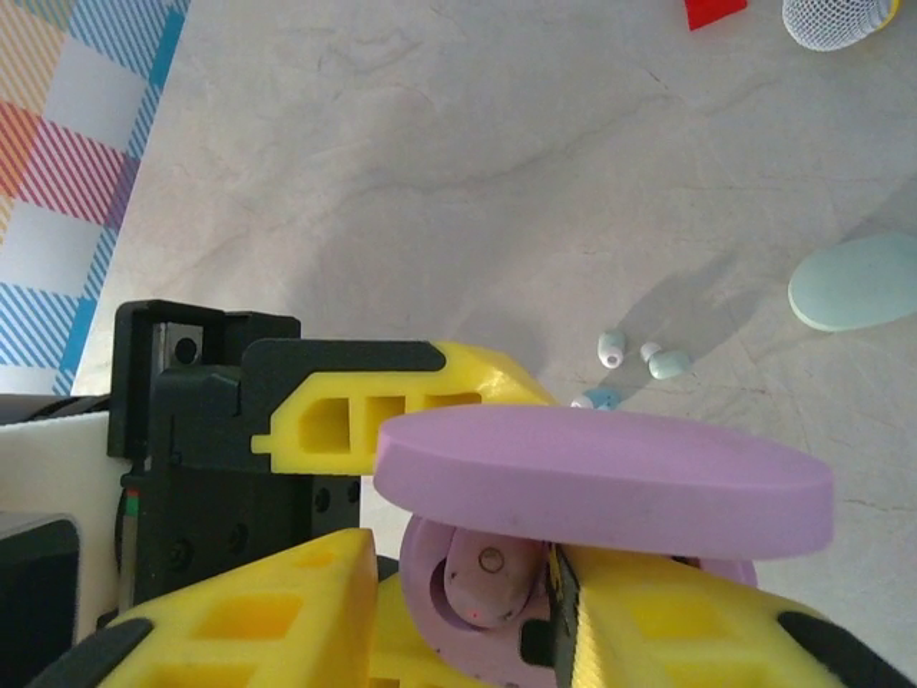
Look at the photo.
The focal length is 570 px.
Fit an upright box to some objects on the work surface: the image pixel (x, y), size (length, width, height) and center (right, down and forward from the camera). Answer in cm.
small white plastic piece: [611, 346]; [2.2, 1.3, 2.0]; [9.0, 0.3, 32.9] cm

